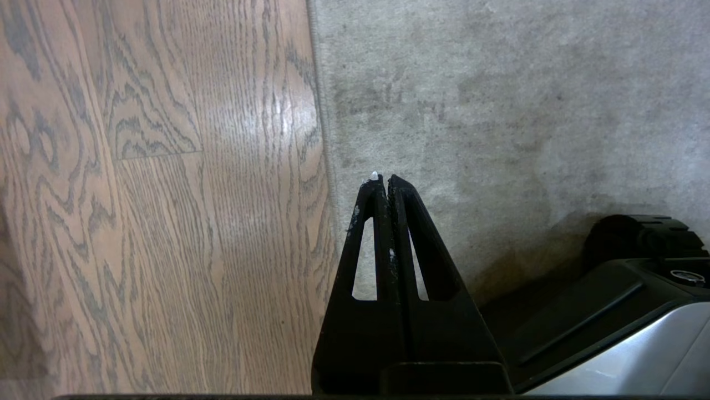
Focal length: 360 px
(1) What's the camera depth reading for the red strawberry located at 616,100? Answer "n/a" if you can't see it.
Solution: n/a
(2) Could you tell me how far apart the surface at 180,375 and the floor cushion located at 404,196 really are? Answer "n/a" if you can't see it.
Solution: n/a
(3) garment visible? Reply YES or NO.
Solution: NO
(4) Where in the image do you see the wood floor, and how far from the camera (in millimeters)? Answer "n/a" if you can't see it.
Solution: 138,222, 510 mm
